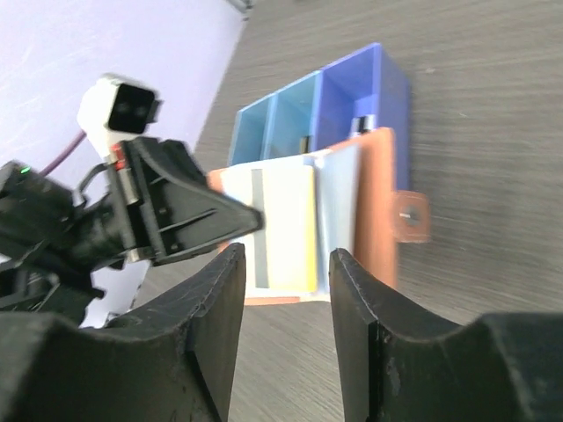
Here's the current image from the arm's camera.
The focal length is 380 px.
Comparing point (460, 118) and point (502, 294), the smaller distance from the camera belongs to point (502, 294).
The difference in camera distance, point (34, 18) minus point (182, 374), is 556 mm.
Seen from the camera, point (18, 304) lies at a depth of 329 mm.
